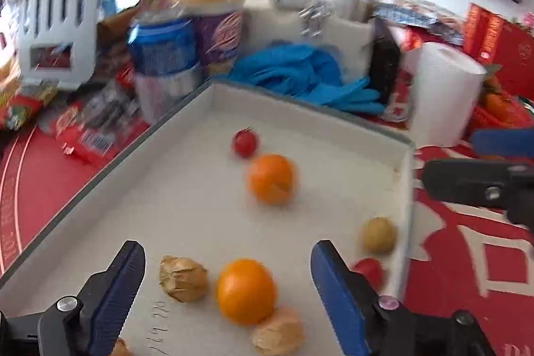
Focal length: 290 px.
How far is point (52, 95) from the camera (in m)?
0.32
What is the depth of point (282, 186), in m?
0.20
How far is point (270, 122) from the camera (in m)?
0.28
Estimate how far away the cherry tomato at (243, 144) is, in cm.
24.9
